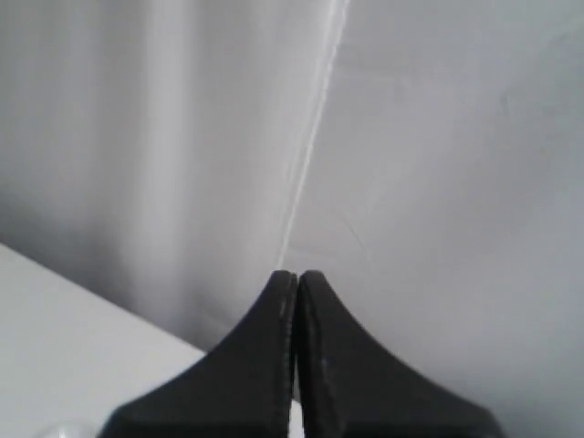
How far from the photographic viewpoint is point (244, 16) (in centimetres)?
56.8

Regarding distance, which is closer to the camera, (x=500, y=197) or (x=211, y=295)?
(x=500, y=197)

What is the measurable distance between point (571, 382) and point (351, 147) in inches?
14.85

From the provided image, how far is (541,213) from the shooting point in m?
0.50

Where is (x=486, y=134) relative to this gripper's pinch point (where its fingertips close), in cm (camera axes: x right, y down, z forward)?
(21.3, -10.7, 37.7)

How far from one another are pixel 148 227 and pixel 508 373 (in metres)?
0.56

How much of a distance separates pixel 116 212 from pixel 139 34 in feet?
0.95

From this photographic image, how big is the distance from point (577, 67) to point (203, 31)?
1.421 ft

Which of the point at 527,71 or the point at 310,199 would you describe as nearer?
the point at 527,71

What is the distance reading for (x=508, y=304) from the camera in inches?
21.12

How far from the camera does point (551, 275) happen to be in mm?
508

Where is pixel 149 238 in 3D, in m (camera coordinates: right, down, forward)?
(-0.233, 0.061, 0.742)

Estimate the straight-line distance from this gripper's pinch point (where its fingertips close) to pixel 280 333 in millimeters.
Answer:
38

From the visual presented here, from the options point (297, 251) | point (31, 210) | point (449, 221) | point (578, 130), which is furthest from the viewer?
point (31, 210)

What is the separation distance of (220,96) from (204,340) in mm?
402

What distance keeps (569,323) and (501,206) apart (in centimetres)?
15.4

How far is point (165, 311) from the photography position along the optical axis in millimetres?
771

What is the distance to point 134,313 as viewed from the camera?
80.4 cm

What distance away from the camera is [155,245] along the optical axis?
2.432ft

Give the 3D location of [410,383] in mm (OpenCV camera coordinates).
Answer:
(17, 26, 66)

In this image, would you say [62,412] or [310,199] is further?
[310,199]

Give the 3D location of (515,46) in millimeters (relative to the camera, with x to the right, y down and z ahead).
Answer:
(229, -158, 463)

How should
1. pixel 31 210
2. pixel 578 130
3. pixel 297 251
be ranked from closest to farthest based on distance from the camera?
pixel 578 130, pixel 297 251, pixel 31 210

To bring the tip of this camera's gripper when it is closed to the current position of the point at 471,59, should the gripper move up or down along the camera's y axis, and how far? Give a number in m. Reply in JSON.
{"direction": "up", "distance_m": 0.185}

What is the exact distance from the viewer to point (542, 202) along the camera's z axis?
492 millimetres

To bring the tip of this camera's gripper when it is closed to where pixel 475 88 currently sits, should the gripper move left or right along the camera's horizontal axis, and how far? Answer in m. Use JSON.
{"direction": "right", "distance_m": 0.198}

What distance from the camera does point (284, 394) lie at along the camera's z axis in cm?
6.1
